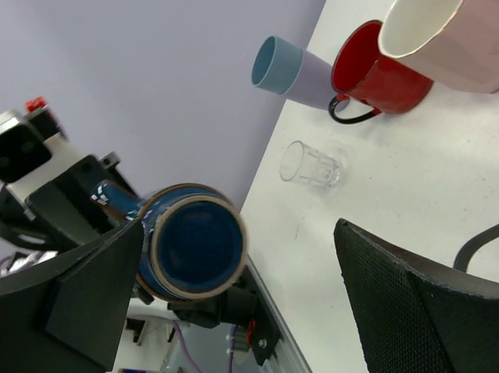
To bring the dark blue mug at [195, 244] to the pale pink mug at [459, 12], is the motion to the right or to the left in the image?
A) left B) right
-> B) right
Seen from the wrist camera, is moving the dark blue mug at [195, 244] toward the red cup a move to the right or to the left?
A) right B) left
-> A) right
In this photo, which way must the red cup travel vertically to reach the dark blue mug at [195, 244]: up or down?
A) up B) down
-> B) down
Within the camera frame, is the red cup situated up or down from the pale pink mug at [459, 12]?
A) down B) up
-> A) down
